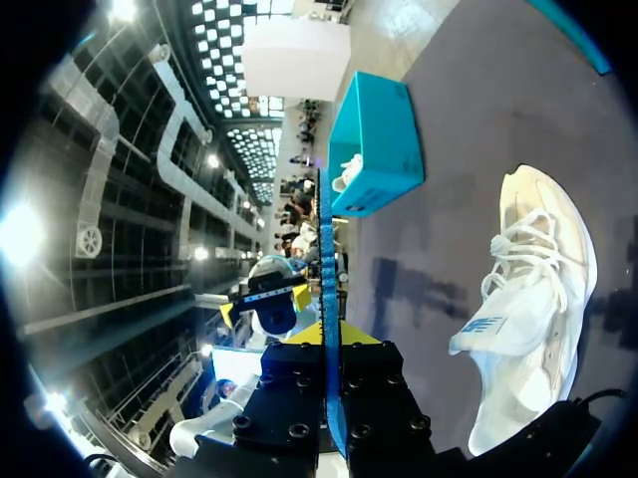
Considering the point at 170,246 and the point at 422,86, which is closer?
the point at 422,86

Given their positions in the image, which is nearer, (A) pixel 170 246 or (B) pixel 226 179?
(A) pixel 170 246

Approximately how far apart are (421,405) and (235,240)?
8194 millimetres

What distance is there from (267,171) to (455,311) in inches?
321.43

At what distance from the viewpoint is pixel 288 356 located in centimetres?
7.6

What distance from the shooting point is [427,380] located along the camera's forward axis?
32.2 centimetres

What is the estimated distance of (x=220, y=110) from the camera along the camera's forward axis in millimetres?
5624

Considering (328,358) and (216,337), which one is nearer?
(328,358)

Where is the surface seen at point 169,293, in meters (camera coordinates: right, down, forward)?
(-4.779, 1.432, 4.668)

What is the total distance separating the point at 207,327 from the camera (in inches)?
244.65

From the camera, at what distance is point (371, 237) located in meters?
0.676

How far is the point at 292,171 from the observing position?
6906 millimetres

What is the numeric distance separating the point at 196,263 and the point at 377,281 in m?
7.260

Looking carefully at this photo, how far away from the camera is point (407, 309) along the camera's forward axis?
43.7cm

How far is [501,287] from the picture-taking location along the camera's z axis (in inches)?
4.80

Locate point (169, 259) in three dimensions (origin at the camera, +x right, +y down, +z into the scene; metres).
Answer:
(-4.751, 0.435, 4.760)

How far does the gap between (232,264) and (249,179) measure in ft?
11.030

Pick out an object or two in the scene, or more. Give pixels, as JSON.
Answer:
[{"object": "insole", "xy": [325, 260]}]
